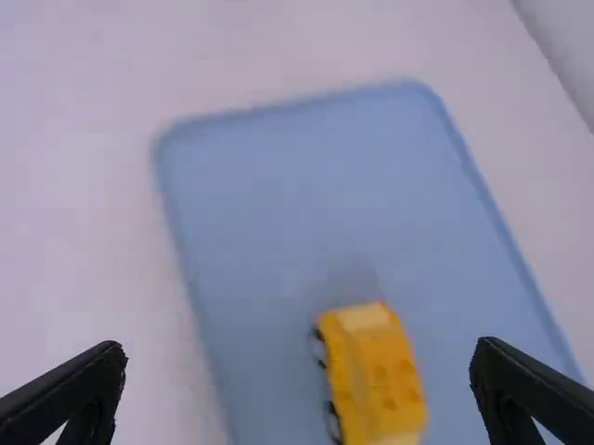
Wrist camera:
Give the straight-line distance between the blue tray @ <279, 204> and the tool tip. Measure in centimeters. 19.5 centimetres
